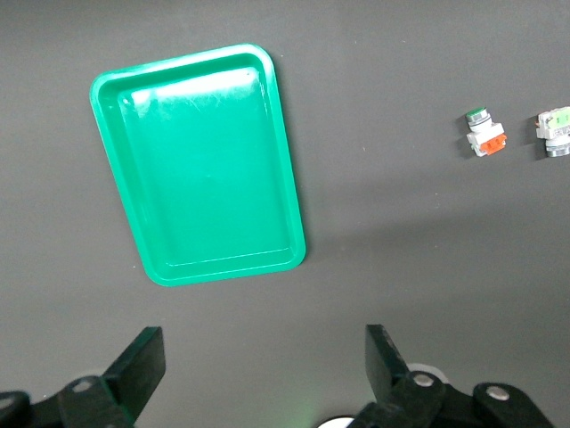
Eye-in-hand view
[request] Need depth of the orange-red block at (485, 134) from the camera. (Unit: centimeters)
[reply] Approximately 47.1 cm.
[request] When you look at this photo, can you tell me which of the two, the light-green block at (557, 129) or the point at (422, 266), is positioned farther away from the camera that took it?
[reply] The point at (422, 266).
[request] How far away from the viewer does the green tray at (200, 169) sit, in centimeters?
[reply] Approximately 53.5 cm.
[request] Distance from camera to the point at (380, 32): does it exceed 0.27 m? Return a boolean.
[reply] True
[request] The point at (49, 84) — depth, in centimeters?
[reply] Approximately 50.8 cm.
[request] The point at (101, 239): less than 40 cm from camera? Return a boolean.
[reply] False
